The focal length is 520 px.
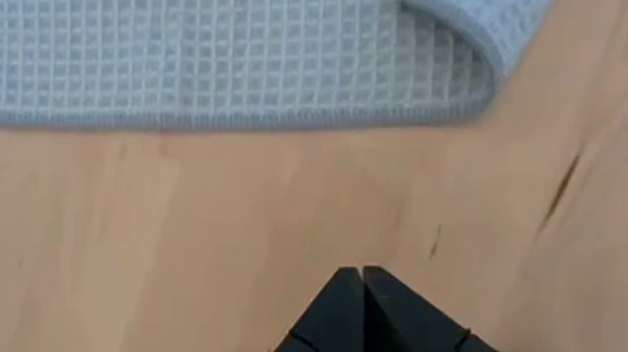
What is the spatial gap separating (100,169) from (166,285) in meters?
0.057

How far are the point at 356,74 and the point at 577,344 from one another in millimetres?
135

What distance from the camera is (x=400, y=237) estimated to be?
0.205m

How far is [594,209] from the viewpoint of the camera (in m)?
0.198

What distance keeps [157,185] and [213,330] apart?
6.5cm

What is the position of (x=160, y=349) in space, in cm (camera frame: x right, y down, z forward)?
(-6.5, 7.4, 21.5)

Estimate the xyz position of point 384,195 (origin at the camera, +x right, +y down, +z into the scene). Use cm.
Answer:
(2.7, 0.8, 20.6)

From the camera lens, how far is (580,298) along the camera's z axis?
198 mm

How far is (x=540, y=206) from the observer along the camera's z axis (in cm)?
20.0

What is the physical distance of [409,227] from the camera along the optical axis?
0.672 feet

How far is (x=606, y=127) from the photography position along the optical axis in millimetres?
199

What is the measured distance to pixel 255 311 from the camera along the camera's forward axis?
21.1 centimetres

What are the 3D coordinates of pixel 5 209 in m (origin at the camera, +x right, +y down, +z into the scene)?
(-0.136, 0.015, 0.225)

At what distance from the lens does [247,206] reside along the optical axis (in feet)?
0.698

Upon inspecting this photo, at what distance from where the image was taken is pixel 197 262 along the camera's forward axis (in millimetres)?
215

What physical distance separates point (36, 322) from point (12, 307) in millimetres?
13

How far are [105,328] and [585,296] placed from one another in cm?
19.5
